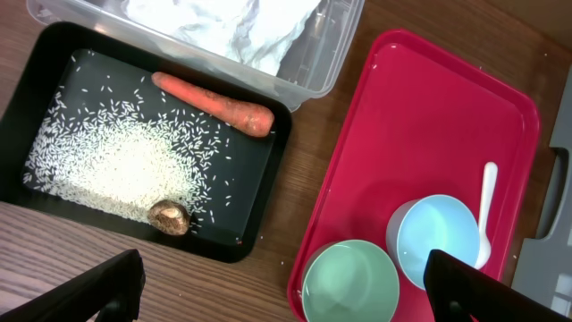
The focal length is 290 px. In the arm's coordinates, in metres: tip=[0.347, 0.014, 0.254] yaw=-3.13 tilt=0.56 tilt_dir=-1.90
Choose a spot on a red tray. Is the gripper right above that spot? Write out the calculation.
Red tray: at (438, 120)
Going straight down, the gripper lands at: (240, 204)
Error right in the picture ≈ 0.279 m
Error up in the picture ≈ 0.119 m
Picture right, in the arm's axes = (cos(yaw), sin(yaw)) = (cos(-3.13), sin(-3.13)) = (-1.000, -0.012)
Picture up, in the arm's axes = (-sin(yaw), cos(yaw)) = (0.012, -1.000)
Move = error right × picture right + error up × picture up = 0.279 × (-1.000, -0.012) + 0.119 × (0.012, -1.000) = (-0.278, -0.122) m
New position = tip + move = (0.347, 0.014) + (-0.278, -0.122) = (0.069, -0.108) m
Distance to move = √((-0.278)² + (-0.122)²) = 0.304 m
Lined up (within 0.02 m)? 0.304 ≥ 0.02, so no
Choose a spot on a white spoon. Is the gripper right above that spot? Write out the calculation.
White spoon: at (492, 169)
Going straight down, the gripper lands at: (240, 204)
Error right in the picture ≈ 0.366 m
Error up in the picture ≈ 0.050 m
Picture right, in the arm's axes = (cos(yaw), sin(yaw)) = (cos(-3.13), sin(-3.13)) = (-1.000, -0.012)
Picture up, in the arm's axes = (-sin(yaw), cos(yaw)) = (0.012, -1.000)
Move = error right × picture right + error up × picture up = 0.366 × (-1.000, -0.012) + 0.050 × (0.012, -1.000) = (-0.365, -0.054) m
New position = tip + move = (0.347, 0.014) + (-0.365, -0.054) = (-0.018, -0.040) m
Distance to move = √((-0.365)² + (-0.054)²) = 0.369 m
Lined up (within 0.02 m)? 0.369 ≥ 0.02, so no
